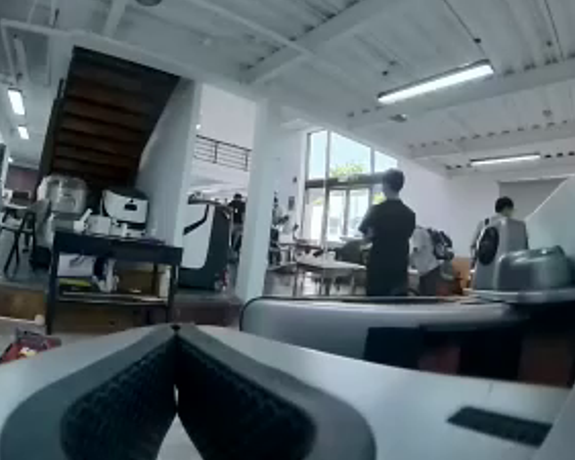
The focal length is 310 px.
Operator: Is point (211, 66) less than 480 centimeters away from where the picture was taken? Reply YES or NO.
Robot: YES
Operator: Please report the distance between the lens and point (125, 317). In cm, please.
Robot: 255.0 centimeters
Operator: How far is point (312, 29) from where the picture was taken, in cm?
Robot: 254.7 centimeters
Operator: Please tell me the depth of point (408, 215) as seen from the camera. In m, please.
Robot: 2.573 meters
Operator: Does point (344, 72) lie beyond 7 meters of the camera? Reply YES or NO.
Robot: NO
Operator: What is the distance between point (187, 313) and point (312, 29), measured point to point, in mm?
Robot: 2961 millimeters
